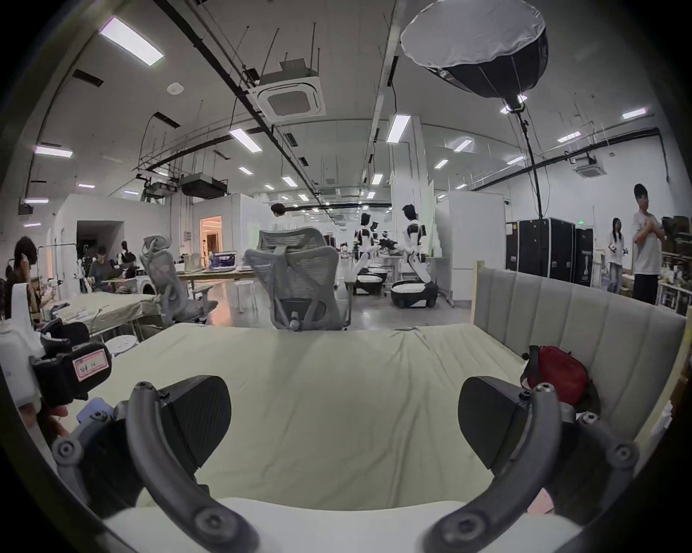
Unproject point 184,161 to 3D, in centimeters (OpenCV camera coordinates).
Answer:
(-582.8, -415.1, 509.3)

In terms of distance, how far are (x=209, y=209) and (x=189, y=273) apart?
602.5cm

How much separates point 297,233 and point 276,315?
0.56 meters

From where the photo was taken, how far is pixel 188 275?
5.926ft

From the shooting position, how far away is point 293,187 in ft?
24.67

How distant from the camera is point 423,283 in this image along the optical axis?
3.04 m

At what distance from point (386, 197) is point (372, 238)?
14.764 feet

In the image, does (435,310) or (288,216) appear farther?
(288,216)

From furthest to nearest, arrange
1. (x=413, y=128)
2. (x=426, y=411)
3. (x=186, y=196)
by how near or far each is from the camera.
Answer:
(x=186, y=196) → (x=413, y=128) → (x=426, y=411)

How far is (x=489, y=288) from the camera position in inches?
35.48

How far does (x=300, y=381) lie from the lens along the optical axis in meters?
0.67

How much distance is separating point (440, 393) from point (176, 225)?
8.51 meters

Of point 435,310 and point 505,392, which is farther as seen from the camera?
point 435,310

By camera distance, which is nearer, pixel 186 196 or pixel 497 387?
pixel 497 387

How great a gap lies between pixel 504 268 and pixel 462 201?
1.29 metres

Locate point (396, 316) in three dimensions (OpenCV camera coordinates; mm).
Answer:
(675, 526, 2642)

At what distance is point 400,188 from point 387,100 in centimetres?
264.2

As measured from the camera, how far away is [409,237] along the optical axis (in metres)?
2.84

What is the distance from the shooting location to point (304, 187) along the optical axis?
761.5cm

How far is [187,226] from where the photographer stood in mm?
6123

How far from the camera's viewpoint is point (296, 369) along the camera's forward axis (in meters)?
0.75

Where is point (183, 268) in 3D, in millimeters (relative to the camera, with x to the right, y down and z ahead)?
(-2105, -113, 2120)

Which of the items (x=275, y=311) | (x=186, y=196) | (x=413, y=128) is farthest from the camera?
(x=186, y=196)
